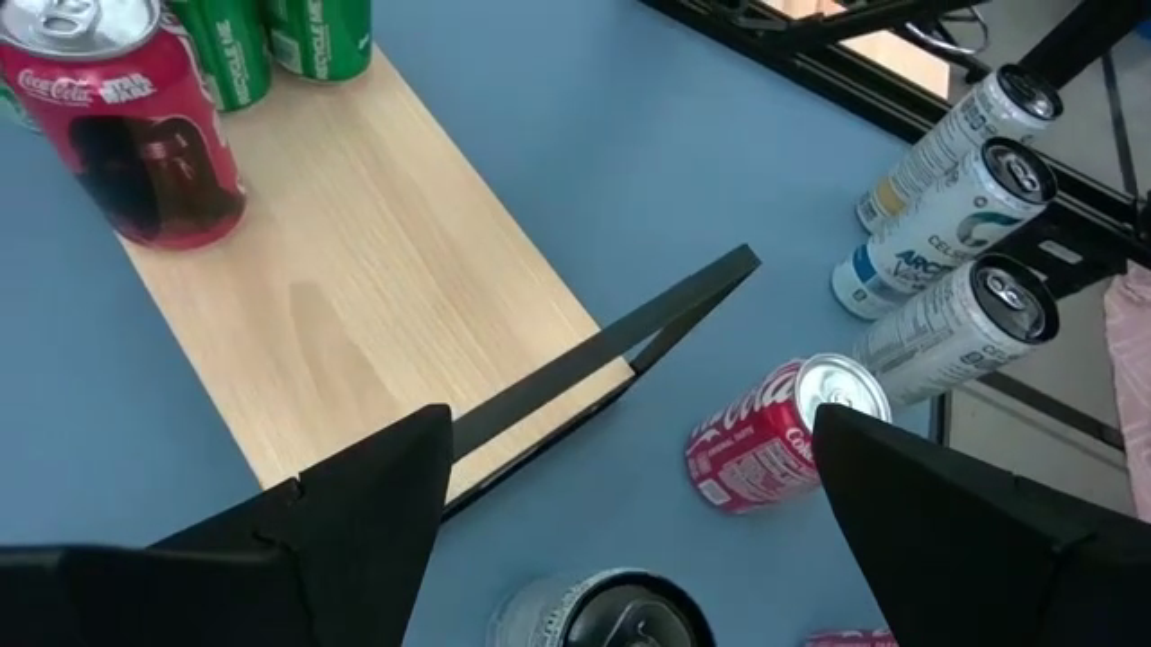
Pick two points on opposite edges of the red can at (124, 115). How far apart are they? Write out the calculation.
True span ~ 6.9 cm
Edge pixels: (50, 144), (206, 85)
Apparent span = sqrt((206 - 50)**2 + (144 - 85)**2) = 167 px
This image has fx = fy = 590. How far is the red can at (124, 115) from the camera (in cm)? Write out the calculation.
Depth = focal length * true span / apparent span = 590 * 6.9 / 167 = 24.4 cm
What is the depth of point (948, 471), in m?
0.075
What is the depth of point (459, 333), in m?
0.330
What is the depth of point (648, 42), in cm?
58.2
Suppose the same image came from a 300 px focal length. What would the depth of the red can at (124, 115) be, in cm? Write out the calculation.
Depth = focal length * true span / apparent span = 300 * 6.9 / 167 = 12.4 cm
